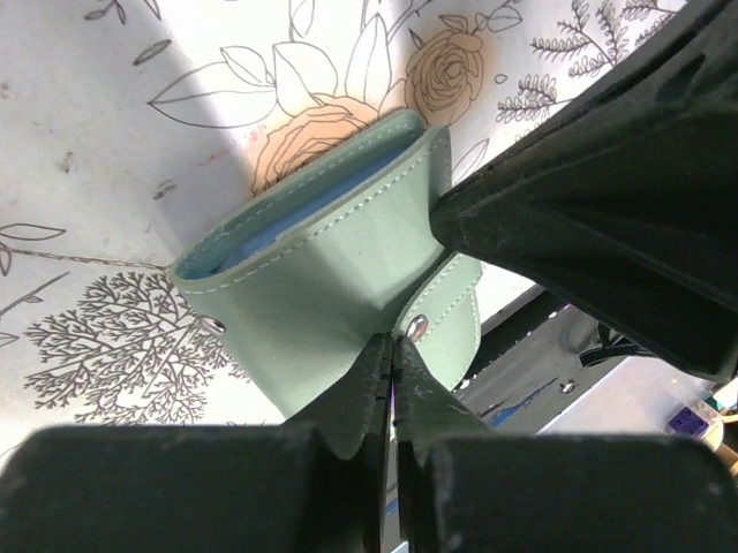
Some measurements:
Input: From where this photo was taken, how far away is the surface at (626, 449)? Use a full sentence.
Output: Along the camera's viewing axis, the surface at (626, 449) is 32 mm out.
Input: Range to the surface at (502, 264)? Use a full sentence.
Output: Looking through the camera, the surface at (502, 264) is about 131 mm away.
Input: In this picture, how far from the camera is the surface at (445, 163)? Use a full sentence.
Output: The distance between the lens and the surface at (445, 163) is 135 mm.
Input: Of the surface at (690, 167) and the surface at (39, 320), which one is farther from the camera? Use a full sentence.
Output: Comparing the surface at (39, 320) with the surface at (690, 167), the object at greater depth is the surface at (39, 320).
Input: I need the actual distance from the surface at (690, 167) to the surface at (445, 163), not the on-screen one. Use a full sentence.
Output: The surface at (690, 167) and the surface at (445, 163) sit about 65 mm from each other.
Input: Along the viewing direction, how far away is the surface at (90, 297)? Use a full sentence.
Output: The distance from the camera to the surface at (90, 297) is 116 mm.
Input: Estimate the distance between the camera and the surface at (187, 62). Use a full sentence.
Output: The photo places the surface at (187, 62) at a depth of 98 mm.
